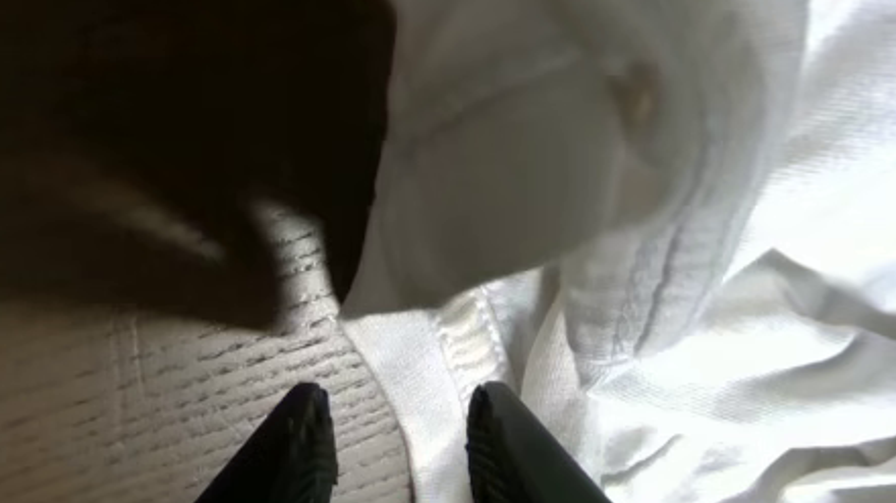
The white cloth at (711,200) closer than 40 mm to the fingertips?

no

